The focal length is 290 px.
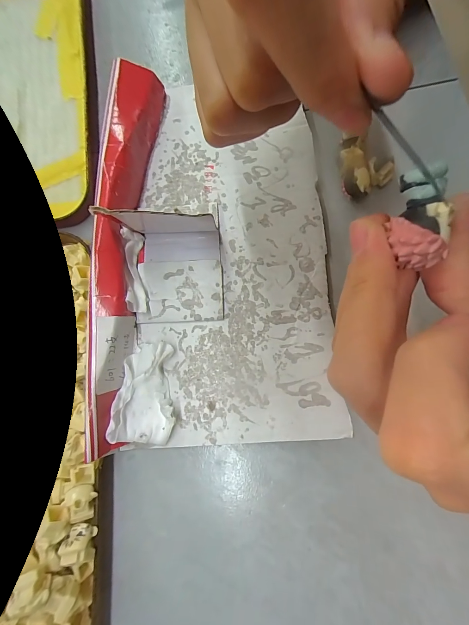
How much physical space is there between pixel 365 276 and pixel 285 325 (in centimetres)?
8.9

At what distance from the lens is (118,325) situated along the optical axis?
15.6cm

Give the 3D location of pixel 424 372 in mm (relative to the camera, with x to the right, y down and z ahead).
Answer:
(43, 14, 66)

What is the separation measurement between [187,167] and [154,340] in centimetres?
11.8

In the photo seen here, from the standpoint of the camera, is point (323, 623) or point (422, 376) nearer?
point (422, 376)

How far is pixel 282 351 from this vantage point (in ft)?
0.553

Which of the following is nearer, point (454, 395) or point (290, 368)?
point (454, 395)

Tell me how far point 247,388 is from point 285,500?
62 millimetres

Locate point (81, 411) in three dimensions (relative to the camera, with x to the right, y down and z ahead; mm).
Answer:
(-81, 52, 153)

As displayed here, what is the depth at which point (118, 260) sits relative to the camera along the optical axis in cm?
16.0

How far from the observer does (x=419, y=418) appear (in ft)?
0.202

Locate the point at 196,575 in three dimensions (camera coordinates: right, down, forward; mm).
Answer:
(-20, 138, 152)

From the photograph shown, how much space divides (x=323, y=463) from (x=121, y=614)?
0.129 m

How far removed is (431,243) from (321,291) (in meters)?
0.093

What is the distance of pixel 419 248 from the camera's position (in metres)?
0.082

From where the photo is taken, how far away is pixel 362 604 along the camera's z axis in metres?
0.144

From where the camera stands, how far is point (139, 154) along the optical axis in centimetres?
18.5

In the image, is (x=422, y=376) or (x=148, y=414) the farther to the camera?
(x=148, y=414)

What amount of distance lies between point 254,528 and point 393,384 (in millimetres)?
131

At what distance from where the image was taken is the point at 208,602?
0.148m

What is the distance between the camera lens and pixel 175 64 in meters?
0.214
